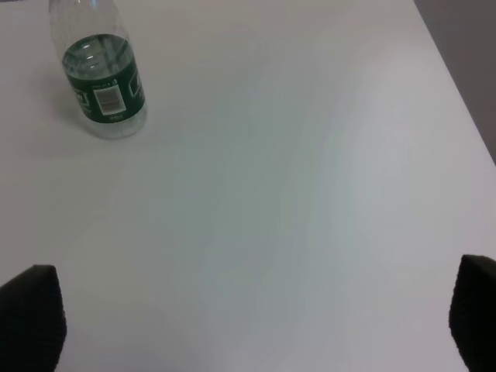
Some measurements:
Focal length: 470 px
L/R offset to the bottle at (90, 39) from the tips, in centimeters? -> left: 12.7
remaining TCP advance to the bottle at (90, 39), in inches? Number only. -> 11.5
